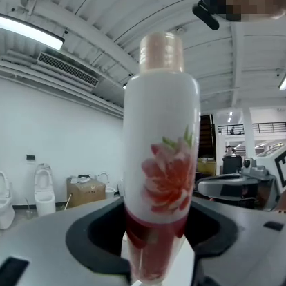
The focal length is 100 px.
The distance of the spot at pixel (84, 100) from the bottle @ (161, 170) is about 3.12 m.
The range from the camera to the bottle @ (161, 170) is 0.05 m.
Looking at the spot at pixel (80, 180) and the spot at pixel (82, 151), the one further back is the spot at pixel (82, 151).
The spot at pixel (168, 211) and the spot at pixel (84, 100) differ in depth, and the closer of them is the spot at pixel (168, 211).
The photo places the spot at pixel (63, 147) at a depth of 2.20 m.
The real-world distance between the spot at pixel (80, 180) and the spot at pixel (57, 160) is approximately 0.75 m.
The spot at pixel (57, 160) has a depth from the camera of 2.07 m.
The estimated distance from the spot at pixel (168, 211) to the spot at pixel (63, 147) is 2.87 m.
